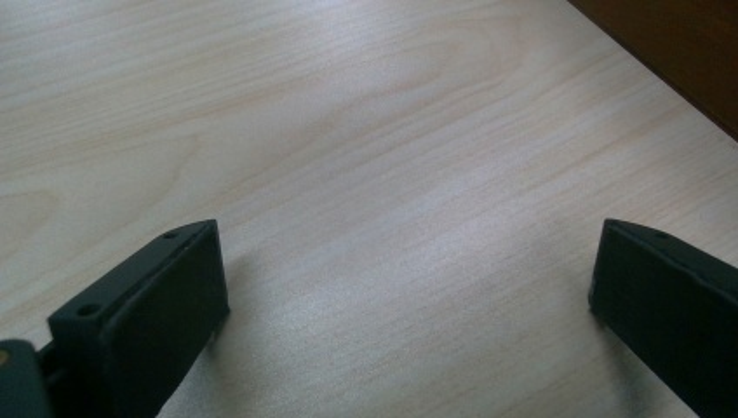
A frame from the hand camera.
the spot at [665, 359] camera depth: 7.1 centimetres
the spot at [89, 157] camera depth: 12.1 centimetres
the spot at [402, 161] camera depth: 12.1 centimetres
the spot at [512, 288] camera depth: 10.4 centimetres
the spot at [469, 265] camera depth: 10.7 centimetres
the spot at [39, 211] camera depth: 11.3 centimetres
